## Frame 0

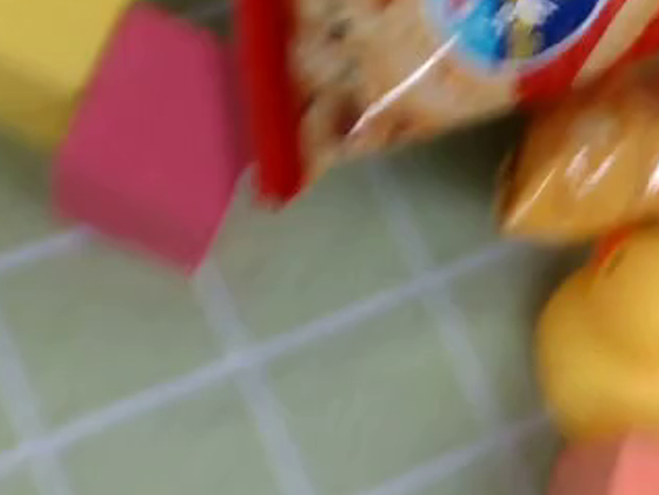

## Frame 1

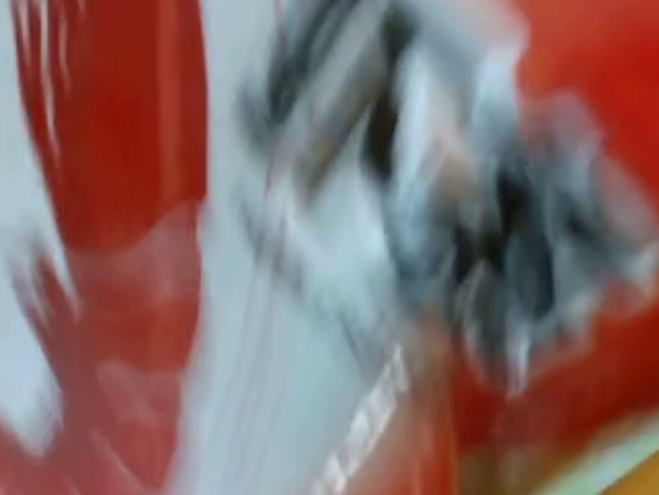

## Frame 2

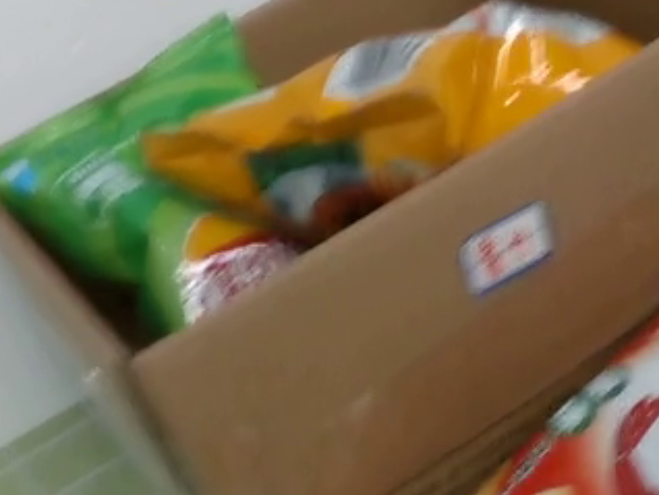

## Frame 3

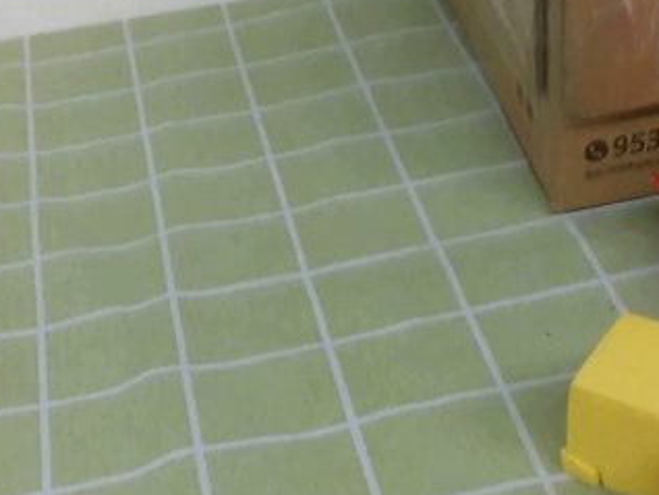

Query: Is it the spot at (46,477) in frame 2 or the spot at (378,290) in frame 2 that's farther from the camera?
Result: the spot at (46,477) in frame 2
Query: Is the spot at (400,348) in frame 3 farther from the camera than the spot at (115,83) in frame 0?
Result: yep
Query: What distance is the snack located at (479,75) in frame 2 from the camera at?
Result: about 17.4 in
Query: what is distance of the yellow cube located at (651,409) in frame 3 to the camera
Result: about 13.0 in
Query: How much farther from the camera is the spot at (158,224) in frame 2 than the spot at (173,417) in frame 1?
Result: 13.4 in
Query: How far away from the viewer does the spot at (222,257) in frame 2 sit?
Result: about 19.8 in
